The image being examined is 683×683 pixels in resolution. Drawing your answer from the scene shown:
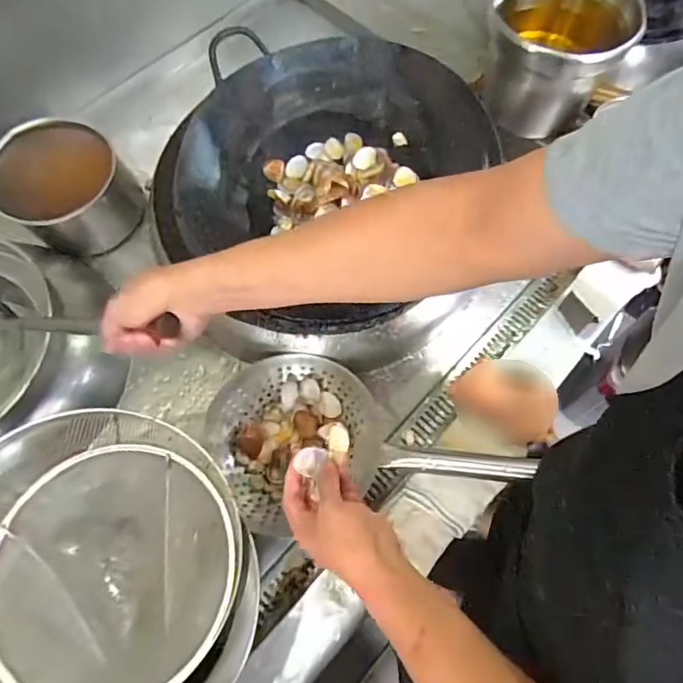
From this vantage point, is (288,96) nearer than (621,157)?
No

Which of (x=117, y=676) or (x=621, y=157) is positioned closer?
(x=621, y=157)

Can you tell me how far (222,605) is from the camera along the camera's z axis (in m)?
0.580

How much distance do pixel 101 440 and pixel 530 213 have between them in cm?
51.5

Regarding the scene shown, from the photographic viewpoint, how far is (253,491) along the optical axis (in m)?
0.717

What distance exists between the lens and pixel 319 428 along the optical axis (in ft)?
2.462

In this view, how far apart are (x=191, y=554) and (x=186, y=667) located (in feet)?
0.334

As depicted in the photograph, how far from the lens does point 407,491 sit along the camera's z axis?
68.3 cm

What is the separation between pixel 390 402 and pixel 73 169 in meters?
0.603

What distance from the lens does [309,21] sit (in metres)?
1.163

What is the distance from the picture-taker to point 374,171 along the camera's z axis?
779mm

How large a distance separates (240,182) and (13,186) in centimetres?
36.0

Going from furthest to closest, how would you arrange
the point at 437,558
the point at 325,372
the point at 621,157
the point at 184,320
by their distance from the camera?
1. the point at 325,372
2. the point at 437,558
3. the point at 184,320
4. the point at 621,157

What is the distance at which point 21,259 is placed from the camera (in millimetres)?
798

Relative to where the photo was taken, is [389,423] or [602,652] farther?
[389,423]

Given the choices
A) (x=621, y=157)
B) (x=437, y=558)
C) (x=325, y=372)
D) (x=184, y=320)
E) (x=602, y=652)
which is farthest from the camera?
(x=325, y=372)

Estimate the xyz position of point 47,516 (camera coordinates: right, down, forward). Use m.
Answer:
(-0.308, 0.182, 0.600)

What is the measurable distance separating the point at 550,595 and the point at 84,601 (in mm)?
469

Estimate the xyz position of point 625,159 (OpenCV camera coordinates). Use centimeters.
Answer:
(15.4, -9.9, 26.3)

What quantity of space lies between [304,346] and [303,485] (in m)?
0.223

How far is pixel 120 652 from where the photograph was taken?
1.865 ft

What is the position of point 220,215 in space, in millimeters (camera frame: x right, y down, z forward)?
(-164, -176, 732)

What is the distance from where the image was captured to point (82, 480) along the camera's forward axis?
1.976 feet
